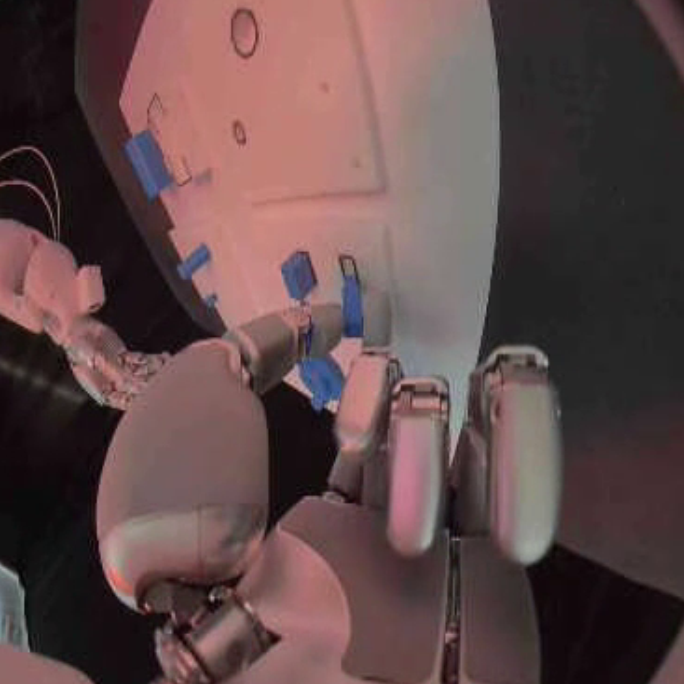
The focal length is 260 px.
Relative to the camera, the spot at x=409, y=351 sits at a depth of 17 cm.
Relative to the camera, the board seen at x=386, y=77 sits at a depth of 8 cm.
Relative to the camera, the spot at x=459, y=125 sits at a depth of 8 cm.
